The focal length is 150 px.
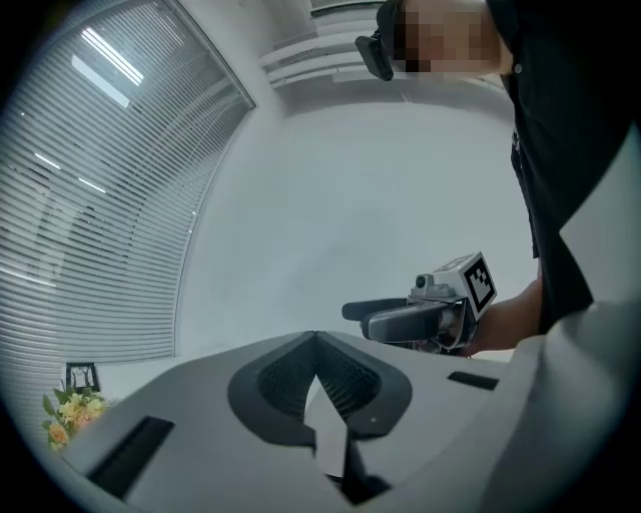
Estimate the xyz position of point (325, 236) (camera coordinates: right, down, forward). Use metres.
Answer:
(0.023, -0.100, 0.740)

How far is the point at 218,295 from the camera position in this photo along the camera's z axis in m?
0.76

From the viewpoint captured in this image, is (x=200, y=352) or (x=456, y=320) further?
(x=200, y=352)

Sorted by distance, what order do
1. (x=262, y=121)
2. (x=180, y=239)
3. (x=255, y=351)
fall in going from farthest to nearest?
(x=262, y=121), (x=180, y=239), (x=255, y=351)

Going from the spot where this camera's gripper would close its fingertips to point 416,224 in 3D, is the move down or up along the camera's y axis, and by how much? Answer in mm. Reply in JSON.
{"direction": "up", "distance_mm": 204}

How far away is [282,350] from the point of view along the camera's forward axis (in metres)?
0.08

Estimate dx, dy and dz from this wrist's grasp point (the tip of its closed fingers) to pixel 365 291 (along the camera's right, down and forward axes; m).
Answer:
(0.187, 0.094, 0.525)

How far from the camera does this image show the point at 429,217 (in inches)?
24.27

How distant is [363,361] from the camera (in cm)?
6.4

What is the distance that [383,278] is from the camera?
62.5cm

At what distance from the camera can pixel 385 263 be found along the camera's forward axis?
2.088ft

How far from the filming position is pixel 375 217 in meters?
0.69

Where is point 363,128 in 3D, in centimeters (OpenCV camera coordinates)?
(30.0, -90.2, 85.0)

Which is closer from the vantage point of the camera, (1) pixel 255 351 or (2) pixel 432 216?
(1) pixel 255 351

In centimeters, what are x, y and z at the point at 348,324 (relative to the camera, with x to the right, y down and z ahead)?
(12.2, 29.4, 62.5)

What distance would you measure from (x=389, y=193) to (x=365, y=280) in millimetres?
453

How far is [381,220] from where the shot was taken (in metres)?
0.68

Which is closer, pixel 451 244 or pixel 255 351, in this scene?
pixel 255 351

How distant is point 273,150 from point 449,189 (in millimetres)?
1233

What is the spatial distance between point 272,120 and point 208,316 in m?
1.63

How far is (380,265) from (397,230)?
0.18m

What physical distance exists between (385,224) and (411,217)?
0.437 feet

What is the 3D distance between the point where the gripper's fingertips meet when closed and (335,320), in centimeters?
58.3

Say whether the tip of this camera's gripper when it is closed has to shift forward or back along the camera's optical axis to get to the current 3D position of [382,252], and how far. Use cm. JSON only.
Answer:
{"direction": "forward", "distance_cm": 53.9}

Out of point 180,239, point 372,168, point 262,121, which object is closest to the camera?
point 180,239

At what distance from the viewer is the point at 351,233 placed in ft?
2.32

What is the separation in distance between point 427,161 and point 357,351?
103.2 cm
